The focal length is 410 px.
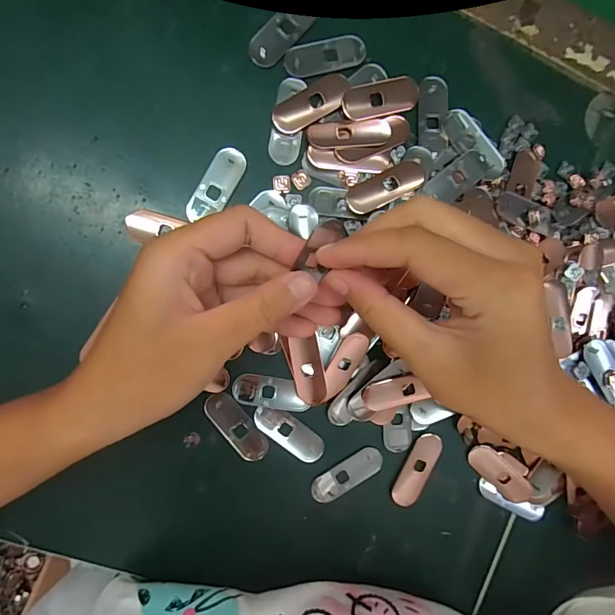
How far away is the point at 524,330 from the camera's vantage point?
0.504ft

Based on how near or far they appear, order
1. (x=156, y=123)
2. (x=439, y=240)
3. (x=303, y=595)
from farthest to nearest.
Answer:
1. (x=156, y=123)
2. (x=303, y=595)
3. (x=439, y=240)

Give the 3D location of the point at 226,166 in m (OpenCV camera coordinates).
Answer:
(-0.048, -0.084, 0.246)

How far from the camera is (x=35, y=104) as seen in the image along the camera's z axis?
0.518 meters

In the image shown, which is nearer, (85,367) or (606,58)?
(85,367)

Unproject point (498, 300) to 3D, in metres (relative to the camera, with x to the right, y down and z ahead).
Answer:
(0.069, -0.003, 0.150)

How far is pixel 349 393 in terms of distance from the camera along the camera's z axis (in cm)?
26.3

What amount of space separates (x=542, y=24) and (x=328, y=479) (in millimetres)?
326

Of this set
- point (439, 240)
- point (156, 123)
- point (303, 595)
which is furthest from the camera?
point (156, 123)

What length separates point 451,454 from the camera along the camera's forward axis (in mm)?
277

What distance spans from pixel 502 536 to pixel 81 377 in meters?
0.287

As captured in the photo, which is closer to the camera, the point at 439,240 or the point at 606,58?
the point at 439,240

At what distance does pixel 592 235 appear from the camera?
0.896ft

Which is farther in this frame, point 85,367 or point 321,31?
point 321,31

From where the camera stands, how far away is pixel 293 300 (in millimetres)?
186

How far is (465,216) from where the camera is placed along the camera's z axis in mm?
175

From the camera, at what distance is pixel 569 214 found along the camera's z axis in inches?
10.75

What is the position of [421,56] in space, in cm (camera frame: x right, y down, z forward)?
(7.1, -15.6, 25.8)

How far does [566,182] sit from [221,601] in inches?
13.00

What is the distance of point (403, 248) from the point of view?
163 millimetres

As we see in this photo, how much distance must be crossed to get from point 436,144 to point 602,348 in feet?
0.547

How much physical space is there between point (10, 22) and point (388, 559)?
65.5 centimetres

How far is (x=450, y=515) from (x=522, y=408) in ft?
0.457
